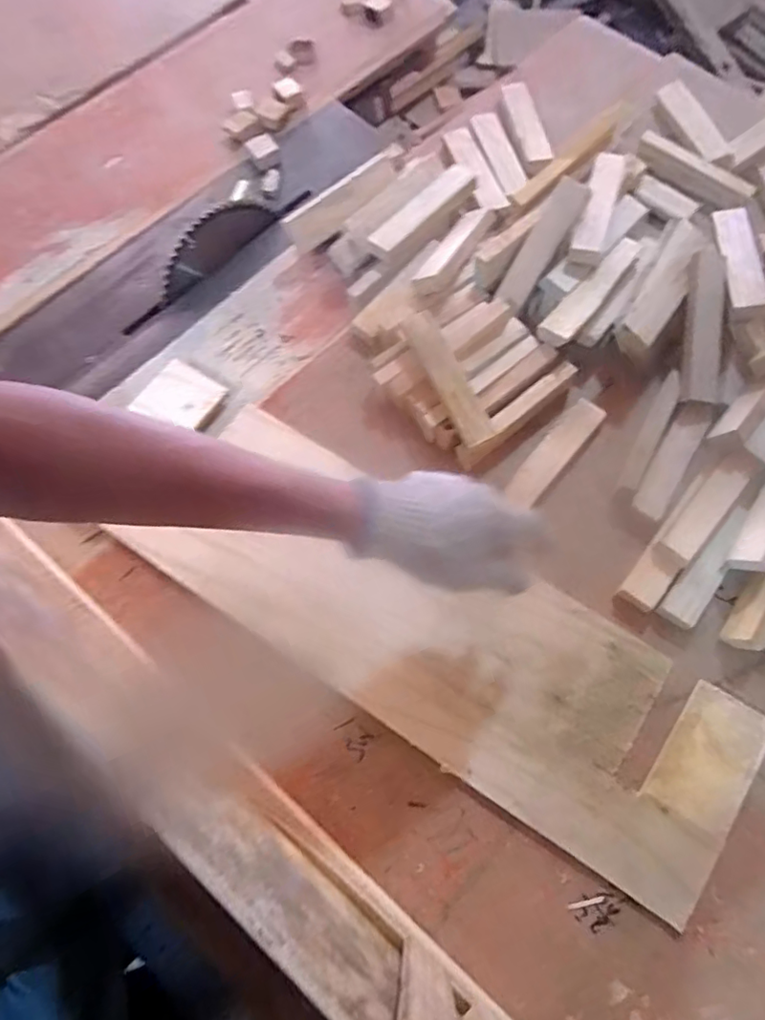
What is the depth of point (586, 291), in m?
0.58
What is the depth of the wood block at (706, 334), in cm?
57.6
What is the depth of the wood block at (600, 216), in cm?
60.4
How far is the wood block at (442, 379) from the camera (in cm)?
56.1
